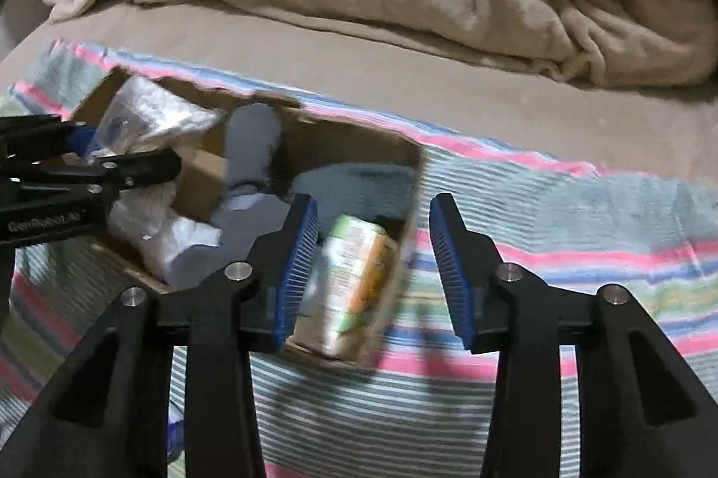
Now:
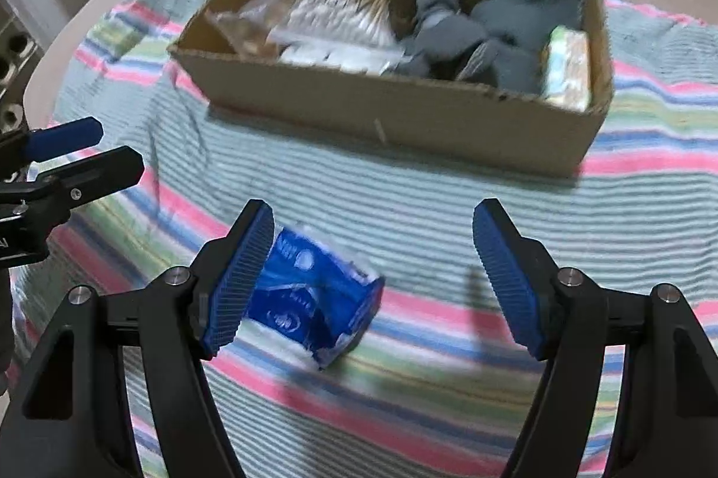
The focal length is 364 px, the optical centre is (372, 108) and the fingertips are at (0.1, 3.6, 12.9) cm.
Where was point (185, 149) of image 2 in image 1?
[49, 263]
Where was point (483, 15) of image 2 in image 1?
[305, 189]
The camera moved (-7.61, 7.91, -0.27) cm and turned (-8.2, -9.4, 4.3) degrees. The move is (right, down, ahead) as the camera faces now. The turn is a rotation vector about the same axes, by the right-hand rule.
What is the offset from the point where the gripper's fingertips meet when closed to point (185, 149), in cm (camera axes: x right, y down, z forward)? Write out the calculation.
In image 1: (49, 263)
Lens distortion: too large to triangulate
Depth by eye ≈ 23.1 cm
Right of the camera ≈ -13.2 cm
Down from the camera ≈ 2.9 cm
From the fingertips = (right, down, depth) - fingertips = (-13.2, 2.9, 23.1) - (0.1, 3.6, 12.9) = (-13.3, -0.7, 10.2) cm
Would closing now pinch that exact spot? no
